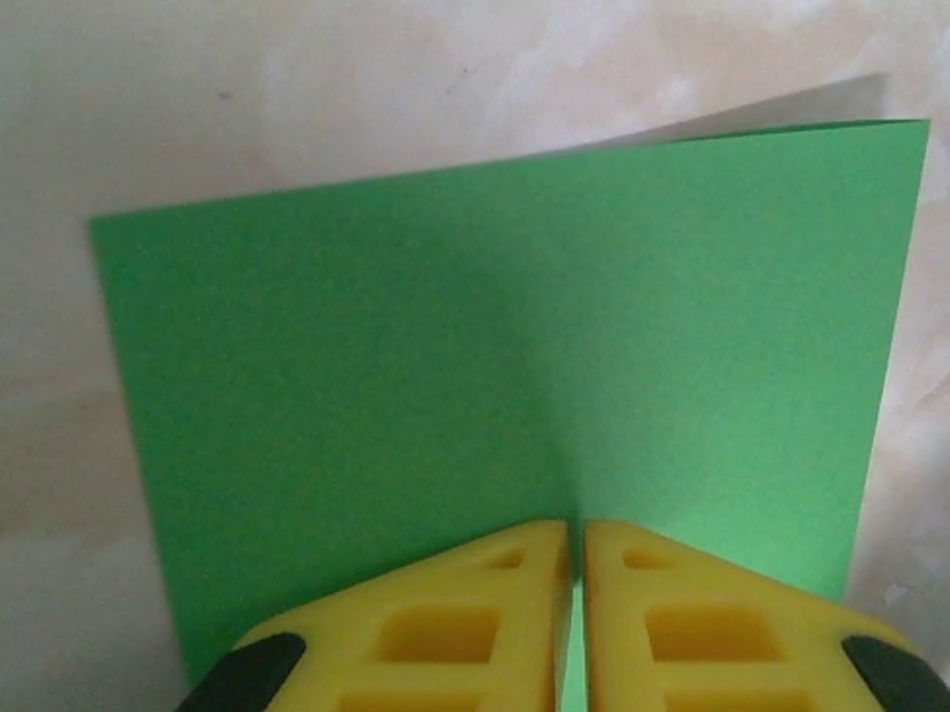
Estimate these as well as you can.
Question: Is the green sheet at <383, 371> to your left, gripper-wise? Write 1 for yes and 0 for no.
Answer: 1

